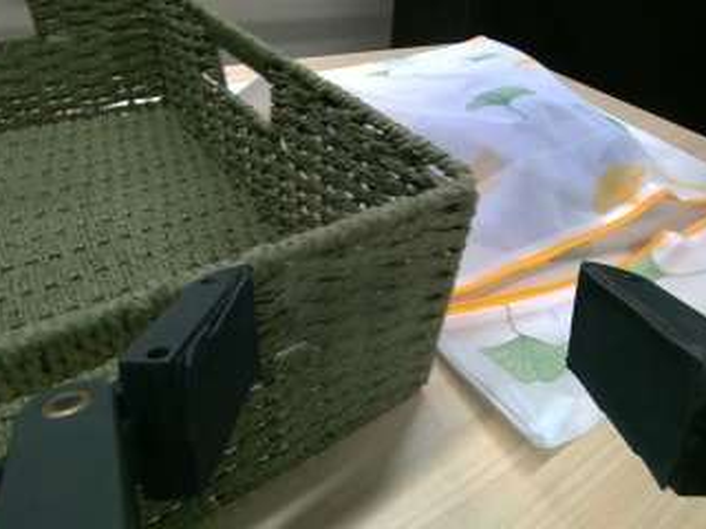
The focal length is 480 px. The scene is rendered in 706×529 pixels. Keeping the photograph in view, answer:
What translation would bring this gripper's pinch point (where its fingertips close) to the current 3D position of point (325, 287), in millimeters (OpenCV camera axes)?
(-22, 0, 36)

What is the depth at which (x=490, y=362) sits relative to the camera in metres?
0.252

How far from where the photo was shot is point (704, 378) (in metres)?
0.065

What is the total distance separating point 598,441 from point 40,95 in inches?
18.06

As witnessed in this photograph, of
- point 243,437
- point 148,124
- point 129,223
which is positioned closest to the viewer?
point 243,437

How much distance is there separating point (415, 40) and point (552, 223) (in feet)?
4.373

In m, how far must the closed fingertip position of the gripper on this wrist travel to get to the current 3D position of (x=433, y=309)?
0.085

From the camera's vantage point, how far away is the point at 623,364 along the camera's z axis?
0.081 metres

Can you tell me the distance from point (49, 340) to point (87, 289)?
7.36 inches

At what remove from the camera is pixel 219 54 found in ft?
1.038

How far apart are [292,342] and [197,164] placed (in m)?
0.259

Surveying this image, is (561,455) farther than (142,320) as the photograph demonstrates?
Yes

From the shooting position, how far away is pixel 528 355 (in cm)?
25.9

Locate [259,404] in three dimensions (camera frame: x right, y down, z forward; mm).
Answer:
(-32, 48, 166)

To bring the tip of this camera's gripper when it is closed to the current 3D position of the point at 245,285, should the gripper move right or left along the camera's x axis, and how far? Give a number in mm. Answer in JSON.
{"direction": "left", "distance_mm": 34}

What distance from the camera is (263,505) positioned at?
0.193 metres

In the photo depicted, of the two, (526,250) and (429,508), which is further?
(526,250)

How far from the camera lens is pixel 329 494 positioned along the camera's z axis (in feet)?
0.652

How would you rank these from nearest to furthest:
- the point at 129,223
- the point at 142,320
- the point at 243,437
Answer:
the point at 142,320 < the point at 243,437 < the point at 129,223

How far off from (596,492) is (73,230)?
324 mm

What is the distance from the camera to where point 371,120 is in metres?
0.198

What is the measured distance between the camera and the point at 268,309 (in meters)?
0.139

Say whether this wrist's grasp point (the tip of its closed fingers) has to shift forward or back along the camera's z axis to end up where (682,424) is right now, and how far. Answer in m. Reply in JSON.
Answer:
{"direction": "back", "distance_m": 0.045}

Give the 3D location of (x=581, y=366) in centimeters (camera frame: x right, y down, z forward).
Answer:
(4.6, 2.1, 9.5)

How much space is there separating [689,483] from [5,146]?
1.479 ft

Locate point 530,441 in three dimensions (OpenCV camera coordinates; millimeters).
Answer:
(84, 84, 223)

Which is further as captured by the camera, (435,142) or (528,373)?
(435,142)
